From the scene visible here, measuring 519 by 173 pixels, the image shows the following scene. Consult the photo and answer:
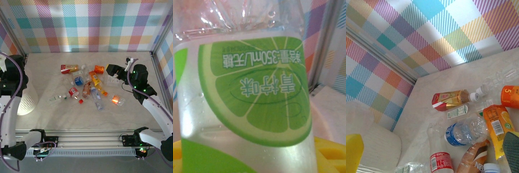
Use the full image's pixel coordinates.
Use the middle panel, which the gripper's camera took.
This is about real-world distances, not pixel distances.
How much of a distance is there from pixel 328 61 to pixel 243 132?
0.623 meters

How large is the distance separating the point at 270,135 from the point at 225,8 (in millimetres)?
56

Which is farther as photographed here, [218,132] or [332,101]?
[332,101]

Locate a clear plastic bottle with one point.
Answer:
(248, 93)

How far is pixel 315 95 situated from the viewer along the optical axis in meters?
0.614

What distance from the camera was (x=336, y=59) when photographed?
55.9cm

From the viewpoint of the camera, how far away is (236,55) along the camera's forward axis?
0.182ft

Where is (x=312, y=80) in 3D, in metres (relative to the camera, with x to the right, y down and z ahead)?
(0.252, -0.026, 0.676)

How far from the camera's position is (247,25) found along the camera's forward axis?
0.061 m

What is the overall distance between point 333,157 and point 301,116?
2.8 centimetres

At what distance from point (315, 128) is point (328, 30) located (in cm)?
35.0

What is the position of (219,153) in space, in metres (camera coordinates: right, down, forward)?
(-0.014, 0.023, 0.048)

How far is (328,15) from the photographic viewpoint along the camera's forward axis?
1.538 ft

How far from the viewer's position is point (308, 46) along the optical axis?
1.645 ft

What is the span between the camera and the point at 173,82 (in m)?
0.226

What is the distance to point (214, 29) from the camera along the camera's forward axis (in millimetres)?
60
